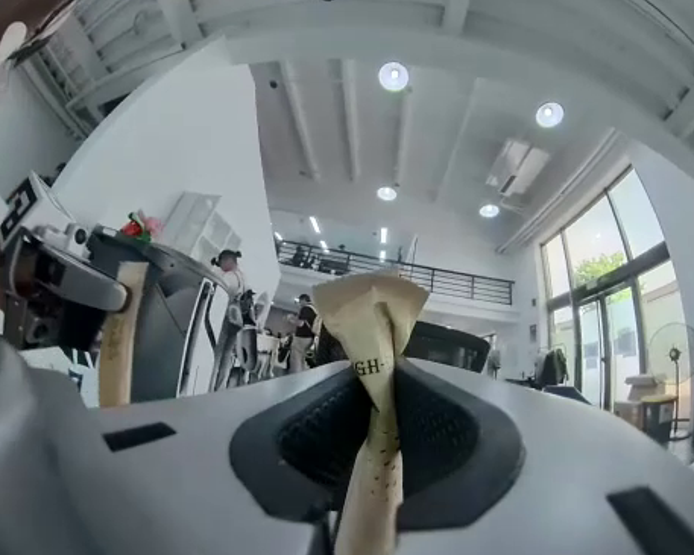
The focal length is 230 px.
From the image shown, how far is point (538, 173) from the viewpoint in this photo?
3.86 meters

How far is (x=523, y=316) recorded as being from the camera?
5.23m

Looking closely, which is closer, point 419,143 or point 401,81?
point 401,81

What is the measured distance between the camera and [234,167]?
2.75m

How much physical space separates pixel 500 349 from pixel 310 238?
257.03 inches

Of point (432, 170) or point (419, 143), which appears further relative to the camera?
point (432, 170)

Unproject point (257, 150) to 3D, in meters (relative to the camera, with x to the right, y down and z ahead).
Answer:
(-1.407, -1.864, 3.093)

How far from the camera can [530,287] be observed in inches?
201.34

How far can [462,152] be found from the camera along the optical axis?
4.67 metres

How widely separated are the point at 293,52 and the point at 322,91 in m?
4.57

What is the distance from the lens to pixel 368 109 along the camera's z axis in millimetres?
4637

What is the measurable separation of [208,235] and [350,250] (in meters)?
4.76

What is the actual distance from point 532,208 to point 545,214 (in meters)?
0.49

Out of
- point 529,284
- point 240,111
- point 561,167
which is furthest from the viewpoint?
point 529,284

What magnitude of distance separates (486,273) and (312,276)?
5334 millimetres

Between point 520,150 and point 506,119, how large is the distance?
2.498 feet

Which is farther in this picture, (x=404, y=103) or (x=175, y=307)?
(x=404, y=103)

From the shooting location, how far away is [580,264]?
11.593 ft

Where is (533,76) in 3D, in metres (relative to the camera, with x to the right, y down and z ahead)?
(1.021, -1.111, 0.726)

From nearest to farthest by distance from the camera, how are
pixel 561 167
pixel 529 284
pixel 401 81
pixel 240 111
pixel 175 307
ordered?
1. pixel 175 307
2. pixel 240 111
3. pixel 401 81
4. pixel 561 167
5. pixel 529 284

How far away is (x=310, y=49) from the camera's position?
99.4 cm

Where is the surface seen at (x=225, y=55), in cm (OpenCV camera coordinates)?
(-91.4, -148.1, 108.7)

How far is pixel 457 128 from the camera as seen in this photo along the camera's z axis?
4186 millimetres
